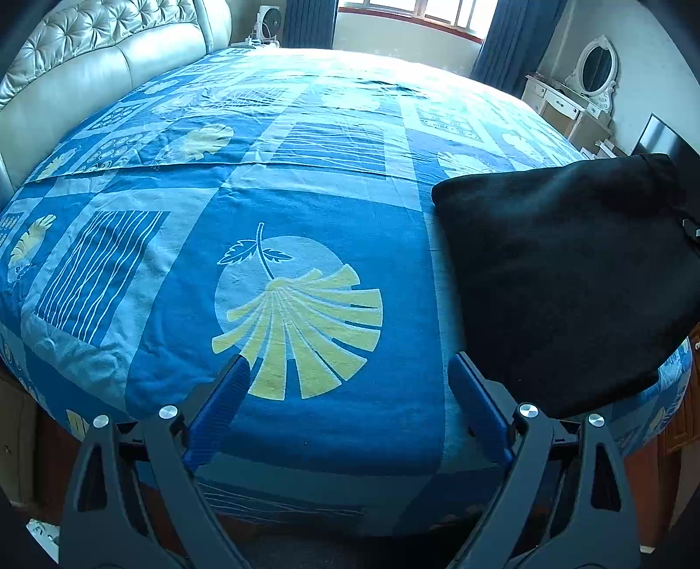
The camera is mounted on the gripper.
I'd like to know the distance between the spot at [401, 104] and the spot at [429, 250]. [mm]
Looks like 464 millimeters.
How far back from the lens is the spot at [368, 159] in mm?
It's roughly 321 millimeters from the lens.
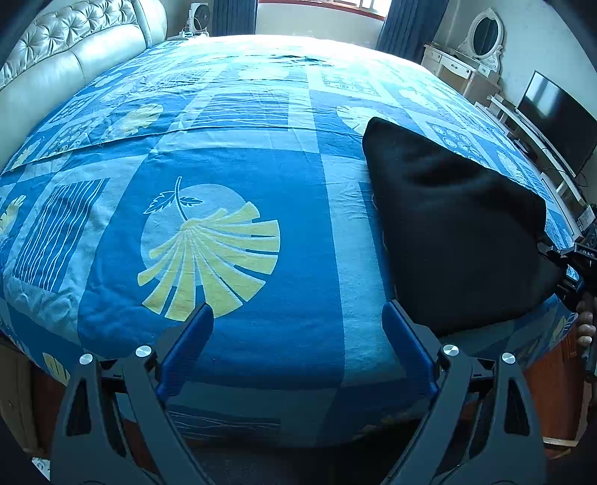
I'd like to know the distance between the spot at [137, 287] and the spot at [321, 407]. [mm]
Looks like 172 millimeters.
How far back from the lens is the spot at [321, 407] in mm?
It's roughly 145 millimeters from the lens.
